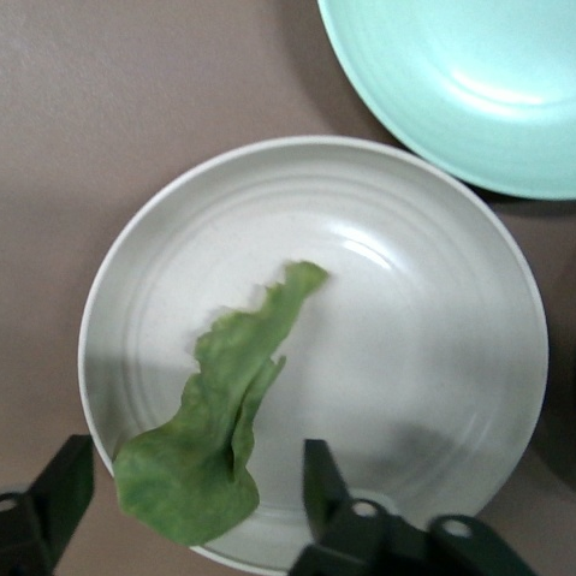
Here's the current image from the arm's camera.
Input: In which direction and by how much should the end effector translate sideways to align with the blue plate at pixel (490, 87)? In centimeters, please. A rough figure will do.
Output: right by 12
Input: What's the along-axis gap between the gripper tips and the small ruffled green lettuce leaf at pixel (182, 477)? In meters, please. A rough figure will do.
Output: 0.03
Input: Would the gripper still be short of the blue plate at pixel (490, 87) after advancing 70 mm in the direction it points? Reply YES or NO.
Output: NO
